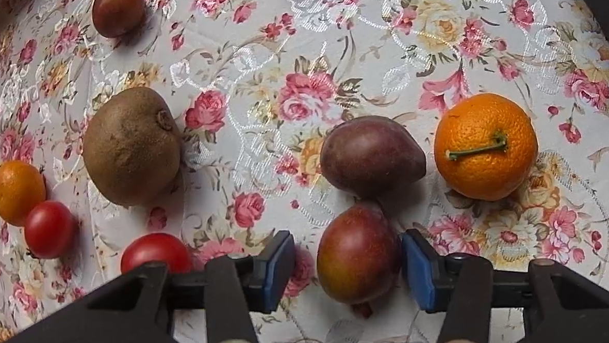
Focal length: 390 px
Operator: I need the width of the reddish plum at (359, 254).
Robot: 3.2 centimetres or so.
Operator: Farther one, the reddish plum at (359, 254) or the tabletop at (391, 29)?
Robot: It would be the tabletop.
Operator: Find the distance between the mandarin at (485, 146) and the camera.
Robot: It's 13.5 centimetres away.
